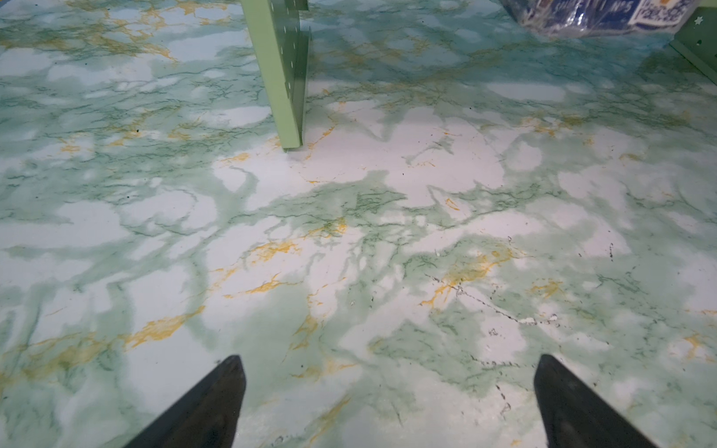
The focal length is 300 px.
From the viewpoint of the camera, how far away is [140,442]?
2.69 inches

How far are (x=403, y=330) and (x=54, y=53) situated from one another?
1.281 feet

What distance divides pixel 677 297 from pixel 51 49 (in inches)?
21.70

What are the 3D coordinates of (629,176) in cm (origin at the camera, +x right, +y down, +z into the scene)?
(23.5, -3.8, 23.2)

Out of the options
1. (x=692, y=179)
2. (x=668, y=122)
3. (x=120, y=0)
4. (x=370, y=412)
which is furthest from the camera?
(x=120, y=0)

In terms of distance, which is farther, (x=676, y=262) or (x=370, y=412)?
(x=676, y=262)

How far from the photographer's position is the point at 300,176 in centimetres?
22.9

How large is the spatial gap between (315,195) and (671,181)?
302 millimetres

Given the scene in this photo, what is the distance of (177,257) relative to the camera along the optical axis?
0.20 m

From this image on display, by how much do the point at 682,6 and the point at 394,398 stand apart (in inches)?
7.69

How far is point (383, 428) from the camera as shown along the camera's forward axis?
0.502 feet

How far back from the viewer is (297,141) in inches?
8.63

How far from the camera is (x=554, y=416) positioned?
8.3 cm

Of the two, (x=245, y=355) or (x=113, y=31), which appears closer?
(x=245, y=355)

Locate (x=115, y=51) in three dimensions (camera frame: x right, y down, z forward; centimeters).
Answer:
(-23.3, -15.7, 30.1)

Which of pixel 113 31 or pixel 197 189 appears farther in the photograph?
pixel 113 31

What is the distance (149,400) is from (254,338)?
0.164 feet

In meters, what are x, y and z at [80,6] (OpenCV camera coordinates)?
(-0.301, -0.223, 0.340)

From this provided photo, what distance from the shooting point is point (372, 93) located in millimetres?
280

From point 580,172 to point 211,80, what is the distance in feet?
1.12

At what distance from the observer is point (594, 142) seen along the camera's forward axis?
0.823 ft

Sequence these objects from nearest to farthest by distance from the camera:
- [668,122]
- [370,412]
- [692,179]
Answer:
[370,412] < [692,179] < [668,122]

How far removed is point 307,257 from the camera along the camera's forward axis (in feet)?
0.65
